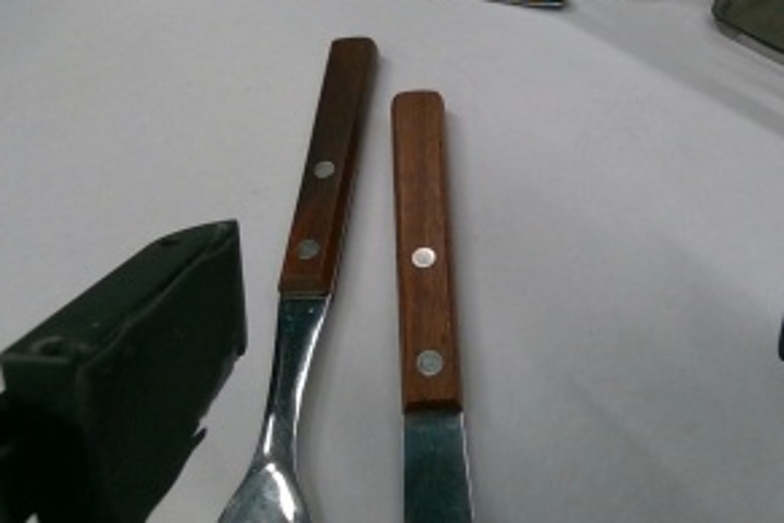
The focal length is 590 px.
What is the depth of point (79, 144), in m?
0.191
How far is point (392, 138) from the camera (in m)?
0.172
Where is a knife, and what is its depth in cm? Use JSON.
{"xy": [437, 489], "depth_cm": 11.6}
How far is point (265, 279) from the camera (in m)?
0.154
